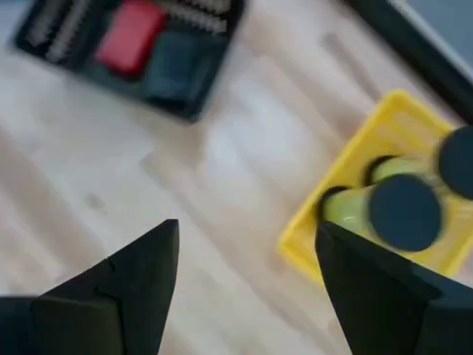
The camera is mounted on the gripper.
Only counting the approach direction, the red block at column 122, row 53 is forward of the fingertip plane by 0.202 meters.
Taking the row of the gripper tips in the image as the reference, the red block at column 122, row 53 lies above it.
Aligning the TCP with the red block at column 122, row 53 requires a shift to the left.
